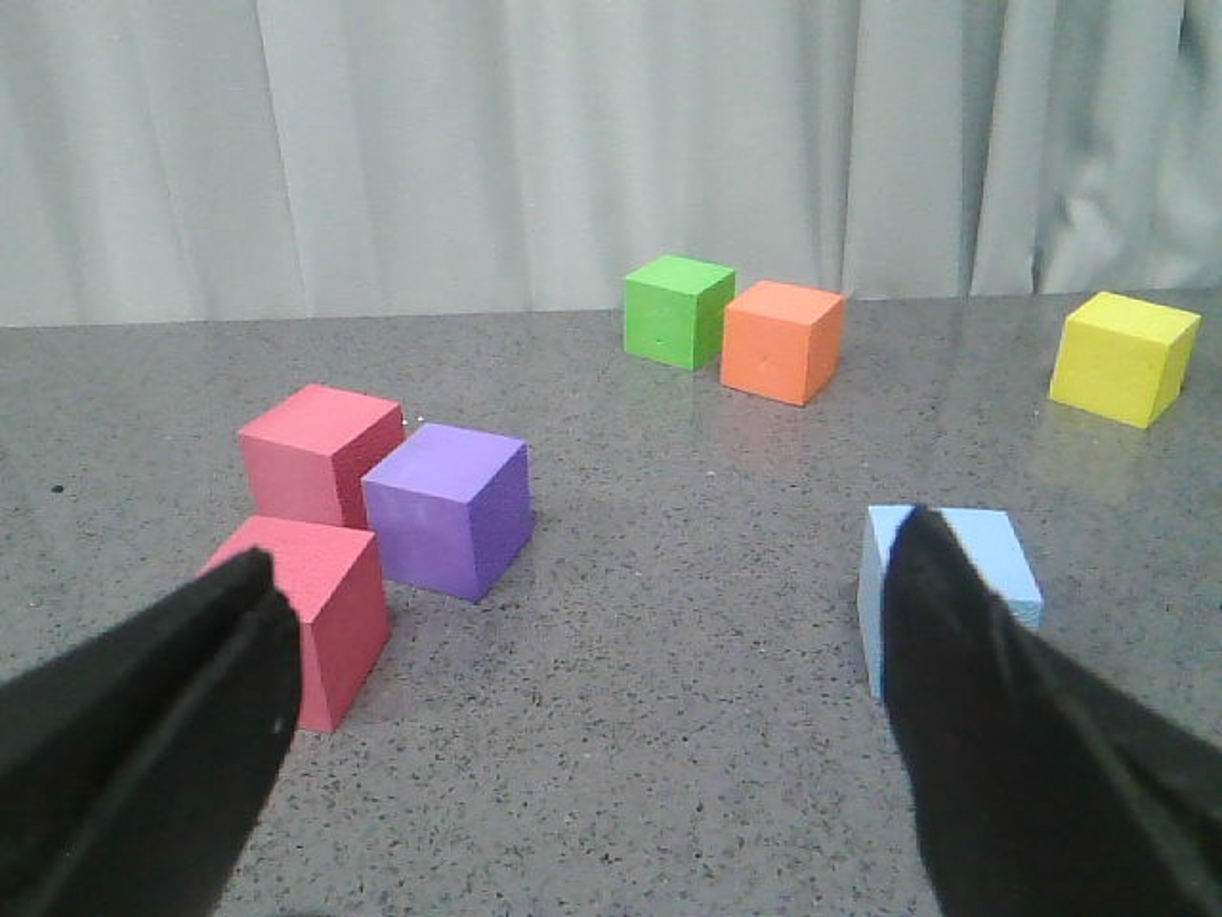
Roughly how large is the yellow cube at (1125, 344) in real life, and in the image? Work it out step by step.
Actual size ≈ 7.9 cm
Edge pixels: (1105, 415), (1139, 299)
Size in the image = √((1139 − 1105)² + (415 − 299)²) = 121 px
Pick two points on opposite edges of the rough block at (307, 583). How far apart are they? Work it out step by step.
Actual size ≈ 8.2 cm
Edge pixels: (268, 518), (363, 677)
Size in the image = √((363 − 268)² + (677 − 518)²) = 185 px
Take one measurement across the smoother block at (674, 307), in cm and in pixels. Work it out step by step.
Actual size ≈ 8.1 cm
Edge pixels: (661, 362), (686, 258)
Size in the image = √((686 − 661)² + (362 − 258)²) = 107 px
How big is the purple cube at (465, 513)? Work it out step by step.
Actual size ≈ 9.0 cm
Edge pixels: (366, 494), (531, 527)
Size in the image = √((531 − 366)² + (527 − 494)²) = 168 px
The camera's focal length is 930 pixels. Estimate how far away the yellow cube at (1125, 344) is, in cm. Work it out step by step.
Distance = focal length × actual size ÷ size in the image = 930 × 7.9 ÷ 121 = 60.7 cm
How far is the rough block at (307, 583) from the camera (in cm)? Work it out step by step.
Distance = focal length × actual size ÷ size in the image = 930 × 8.2 ÷ 185 = 41.2 cm
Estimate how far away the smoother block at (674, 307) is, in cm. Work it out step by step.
Distance = focal length × actual size ÷ size in the image = 930 × 8.1 ÷ 107 = 70.4 cm
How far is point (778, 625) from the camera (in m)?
0.445
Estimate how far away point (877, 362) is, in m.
0.687
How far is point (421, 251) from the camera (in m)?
0.759
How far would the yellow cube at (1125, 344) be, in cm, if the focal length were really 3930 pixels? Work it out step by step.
Distance = focal length × actual size ÷ size in the image = 3930 × 7.9 ÷ 121 = 256.6 cm
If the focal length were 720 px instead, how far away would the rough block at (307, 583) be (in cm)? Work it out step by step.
Distance = focal length × actual size ÷ size in the image = 720 × 8.2 ÷ 185 = 31.9 cm
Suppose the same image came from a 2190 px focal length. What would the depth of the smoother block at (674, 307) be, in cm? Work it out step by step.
Distance = focal length × actual size ÷ size in the image = 2190 × 8.1 ÷ 107 = 165.8 cm
